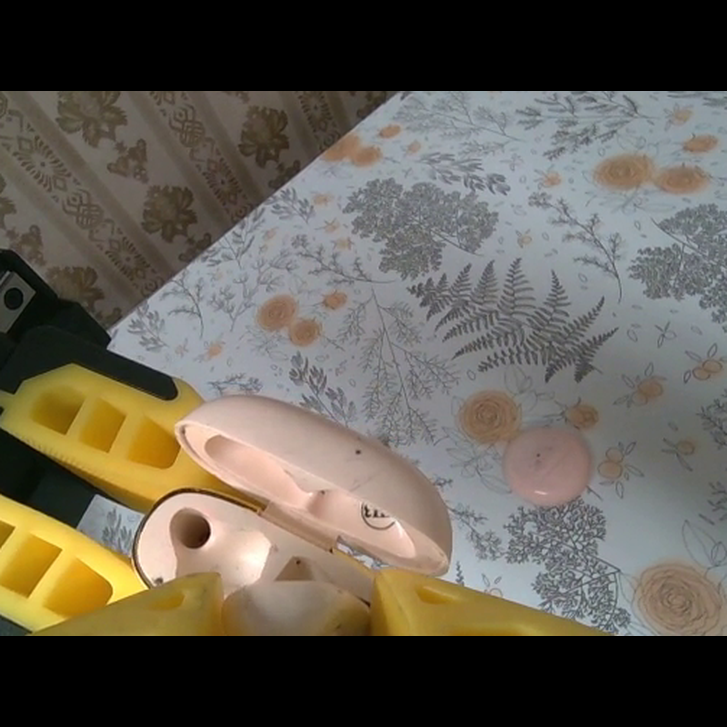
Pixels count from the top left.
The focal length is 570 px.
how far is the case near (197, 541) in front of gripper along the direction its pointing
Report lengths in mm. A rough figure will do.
16mm
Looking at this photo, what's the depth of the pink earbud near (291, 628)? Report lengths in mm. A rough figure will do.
80mm
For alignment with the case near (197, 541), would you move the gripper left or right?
Left
